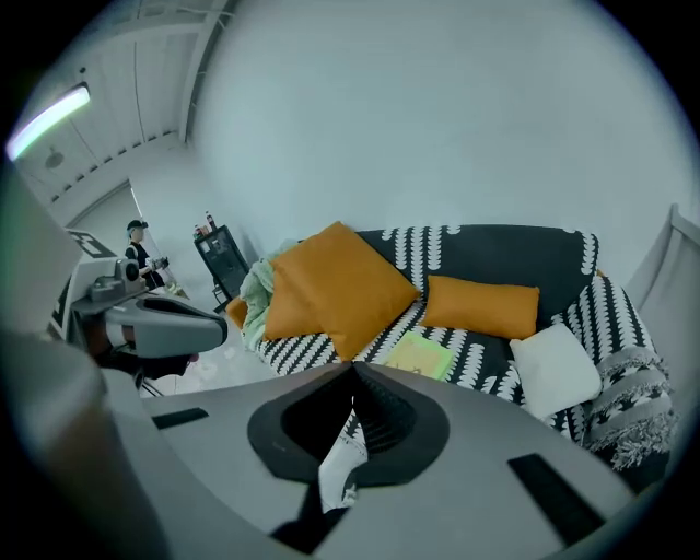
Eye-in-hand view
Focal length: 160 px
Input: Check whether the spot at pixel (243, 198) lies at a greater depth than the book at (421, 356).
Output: Yes.
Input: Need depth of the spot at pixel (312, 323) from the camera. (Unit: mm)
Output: ~674 mm.
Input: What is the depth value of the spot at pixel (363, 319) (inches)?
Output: ~22.4 in.
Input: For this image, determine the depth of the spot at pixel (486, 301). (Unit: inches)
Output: ~17.3 in.
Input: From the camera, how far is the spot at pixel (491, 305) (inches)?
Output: ~16.7 in.
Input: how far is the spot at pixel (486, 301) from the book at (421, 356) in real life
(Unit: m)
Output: ~0.268 m.
